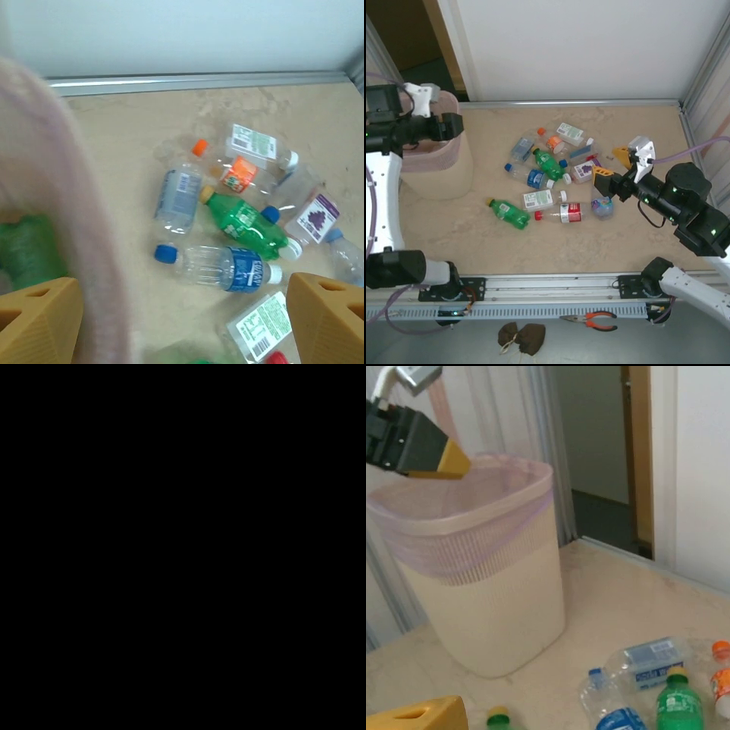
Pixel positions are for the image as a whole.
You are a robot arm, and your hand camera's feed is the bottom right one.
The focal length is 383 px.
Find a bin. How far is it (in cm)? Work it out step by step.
Position in the image: (485, 588)
Edges: (414, 590), (558, 542)
Apparent size = sqrt((558 - 414)^2 + (590 - 542)^2) = 152 px
Physical size: about 22.8 cm
Depth = focal length * physical size / apparent size = 383 * 22.8 / 152 = 57.4 cm
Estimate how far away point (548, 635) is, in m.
0.680
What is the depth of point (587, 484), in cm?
331.8
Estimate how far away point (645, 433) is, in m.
0.839
